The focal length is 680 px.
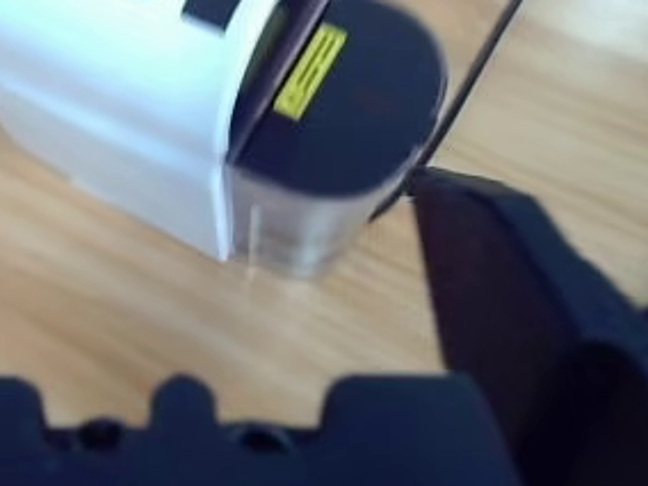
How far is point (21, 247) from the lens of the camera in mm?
430

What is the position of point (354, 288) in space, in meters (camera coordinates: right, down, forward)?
(0.019, 0.029, 0.450)

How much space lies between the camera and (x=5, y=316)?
1.366 ft

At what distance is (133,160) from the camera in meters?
0.332

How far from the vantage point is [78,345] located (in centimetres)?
41.8

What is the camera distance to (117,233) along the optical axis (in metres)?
0.441

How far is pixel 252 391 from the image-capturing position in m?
0.422

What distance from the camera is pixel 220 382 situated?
0.421m

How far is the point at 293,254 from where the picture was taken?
390 mm

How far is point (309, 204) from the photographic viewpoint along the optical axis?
292 millimetres

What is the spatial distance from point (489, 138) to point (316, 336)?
18.1 cm

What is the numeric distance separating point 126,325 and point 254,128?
194mm

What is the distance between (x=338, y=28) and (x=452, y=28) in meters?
0.227

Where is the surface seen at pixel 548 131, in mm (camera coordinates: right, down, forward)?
(148, -76, 494)

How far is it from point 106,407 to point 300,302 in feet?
0.459

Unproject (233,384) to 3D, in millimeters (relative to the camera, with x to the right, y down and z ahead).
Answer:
(-56, 88, 422)
